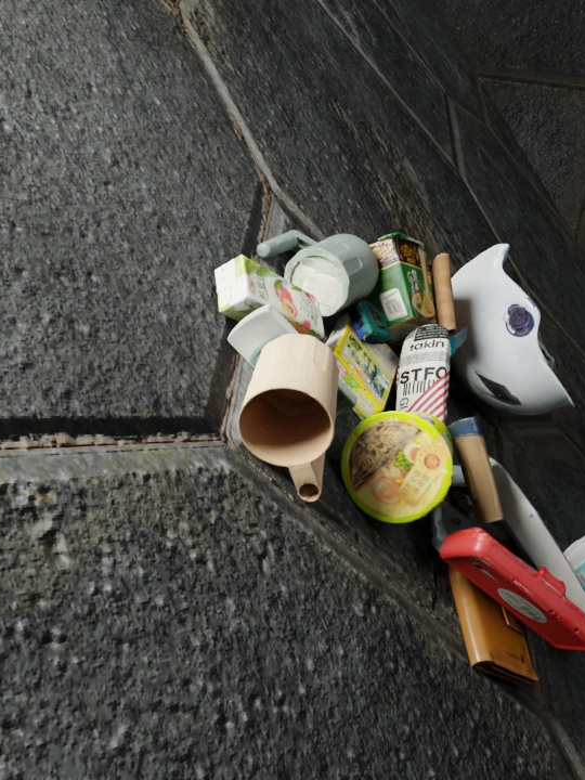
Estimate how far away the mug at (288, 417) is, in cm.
91.5
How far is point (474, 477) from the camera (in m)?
1.060
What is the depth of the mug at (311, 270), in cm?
114.5
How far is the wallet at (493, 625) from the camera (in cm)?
107.2
